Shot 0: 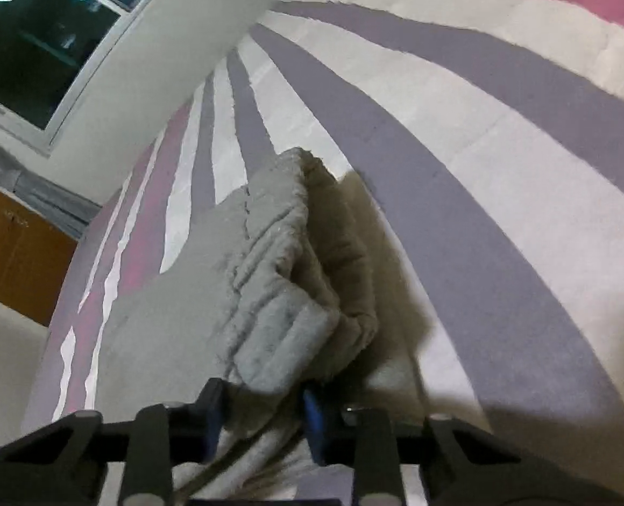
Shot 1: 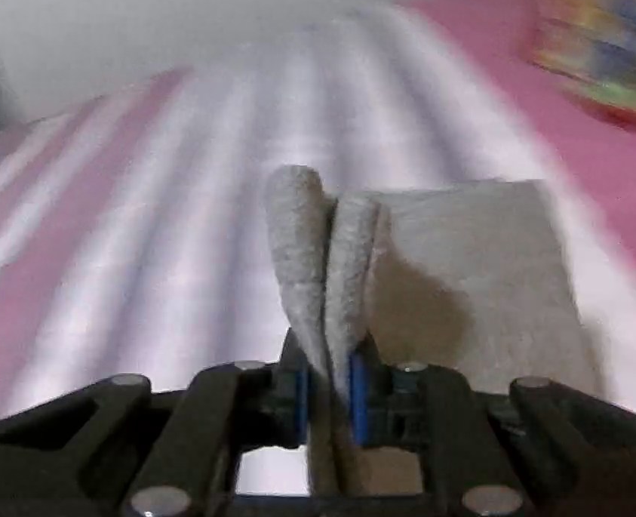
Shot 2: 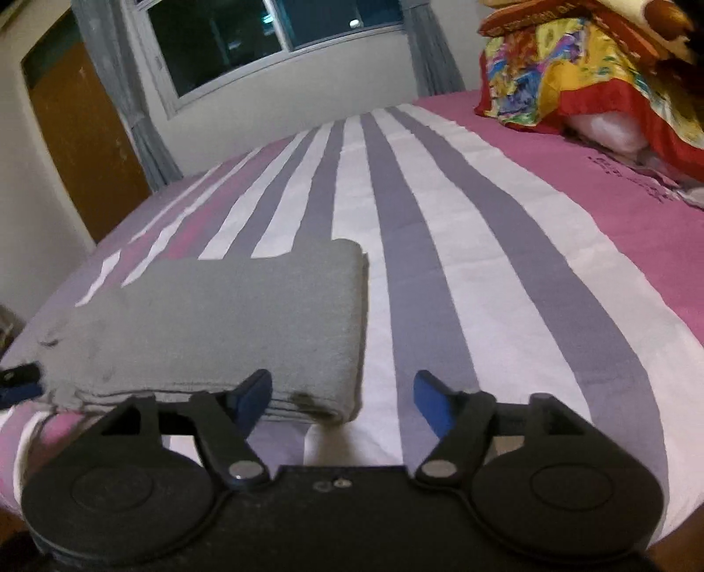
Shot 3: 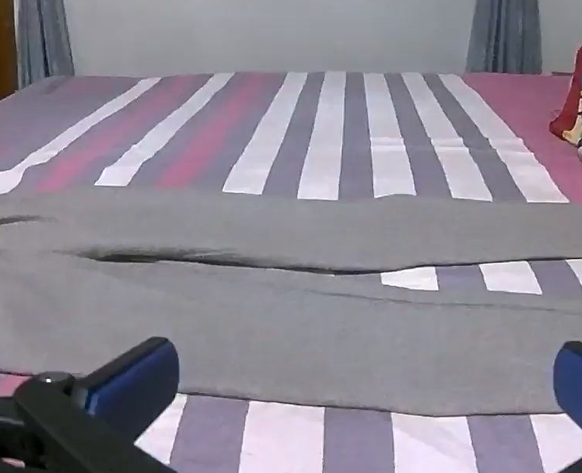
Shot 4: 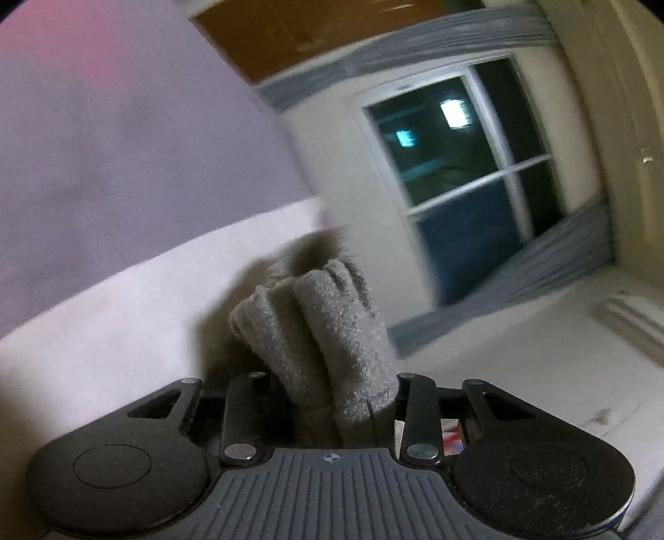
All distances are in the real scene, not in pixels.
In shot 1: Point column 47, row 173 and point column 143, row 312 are 19.6 in apart.
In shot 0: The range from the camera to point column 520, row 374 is 4.9 in.
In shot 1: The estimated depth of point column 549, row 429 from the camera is 2.9 in.
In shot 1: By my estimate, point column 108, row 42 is 67.6 in from the camera.
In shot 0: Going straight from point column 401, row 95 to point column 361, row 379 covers 8.3 in.
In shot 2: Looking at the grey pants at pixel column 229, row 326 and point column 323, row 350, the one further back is the grey pants at pixel column 229, row 326.
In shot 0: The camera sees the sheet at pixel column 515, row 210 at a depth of 6.4 in.
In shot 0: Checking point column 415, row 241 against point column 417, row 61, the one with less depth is point column 415, row 241.
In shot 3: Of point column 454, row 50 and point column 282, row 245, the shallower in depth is point column 282, row 245.
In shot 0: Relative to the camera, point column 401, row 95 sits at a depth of 11.0 in.
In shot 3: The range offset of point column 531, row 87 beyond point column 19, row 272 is 29.8 in.
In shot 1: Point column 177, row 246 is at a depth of 20.0 in.
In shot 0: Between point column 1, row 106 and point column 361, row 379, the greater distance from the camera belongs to point column 1, row 106.
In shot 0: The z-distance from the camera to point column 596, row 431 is 3.7 in.
